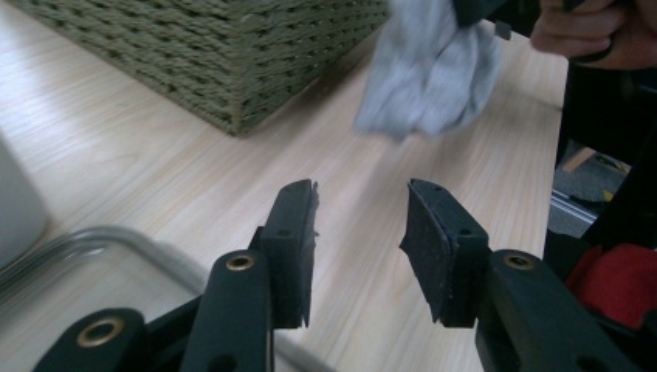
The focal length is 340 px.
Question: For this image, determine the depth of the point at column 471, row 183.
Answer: Approx. 23.6 centimeters

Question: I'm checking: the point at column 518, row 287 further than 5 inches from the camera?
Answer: Nope

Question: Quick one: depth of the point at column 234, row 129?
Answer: Approx. 21.2 centimeters

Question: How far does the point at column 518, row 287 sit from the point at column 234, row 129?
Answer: Approx. 18.6 centimeters

